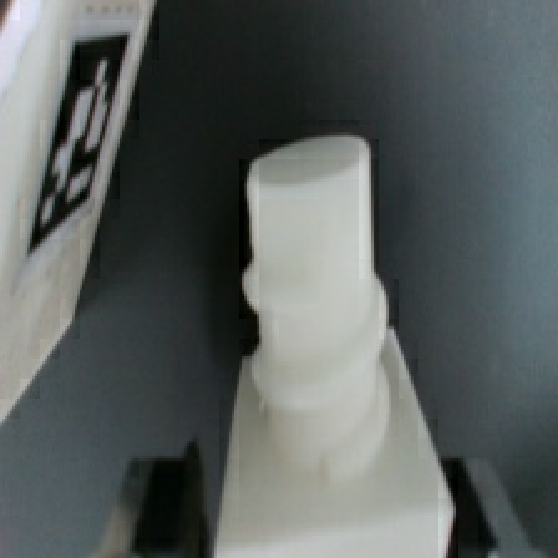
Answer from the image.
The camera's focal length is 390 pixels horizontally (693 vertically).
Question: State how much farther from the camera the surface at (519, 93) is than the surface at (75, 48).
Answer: 3 cm

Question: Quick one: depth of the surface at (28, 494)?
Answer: 10 cm

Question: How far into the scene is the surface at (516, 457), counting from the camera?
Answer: 10 cm

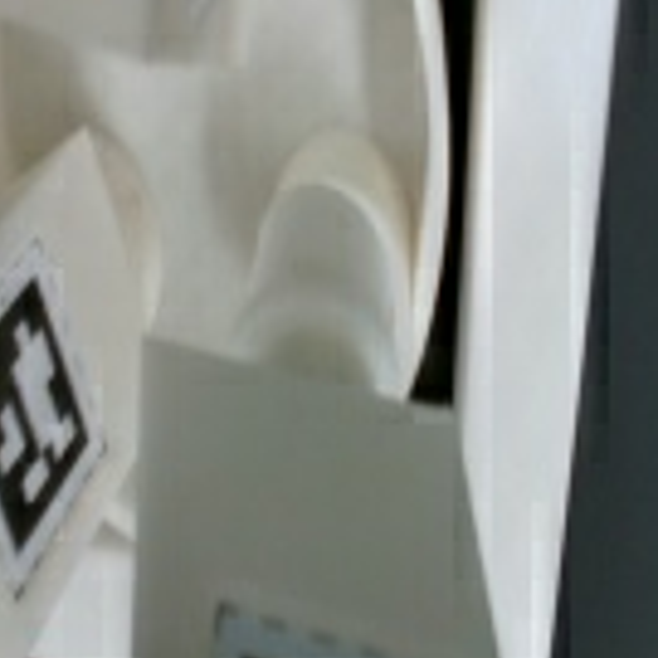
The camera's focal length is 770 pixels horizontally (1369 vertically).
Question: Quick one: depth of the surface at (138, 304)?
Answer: 15 cm

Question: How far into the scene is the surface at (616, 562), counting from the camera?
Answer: 20 cm

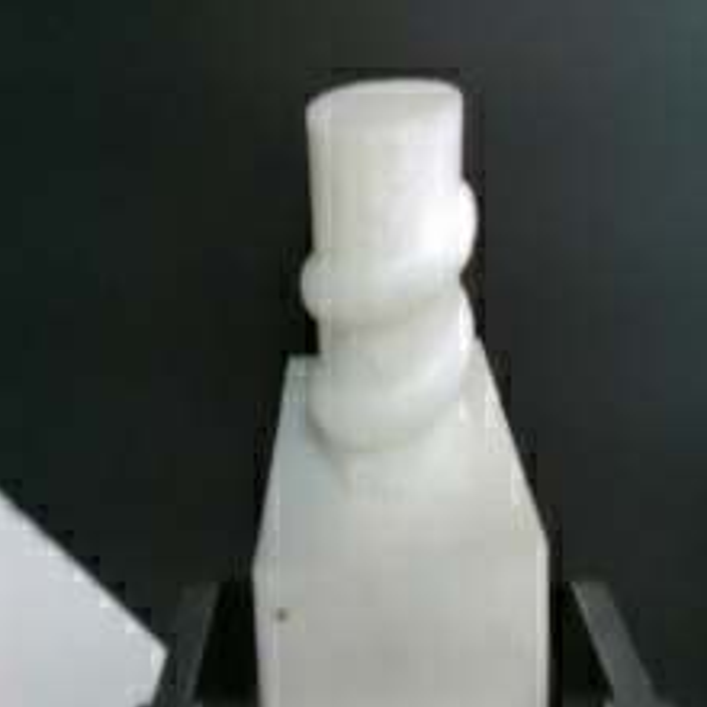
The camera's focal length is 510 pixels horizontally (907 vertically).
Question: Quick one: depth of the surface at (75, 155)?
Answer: 10 cm

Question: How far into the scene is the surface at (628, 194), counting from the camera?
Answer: 9 cm

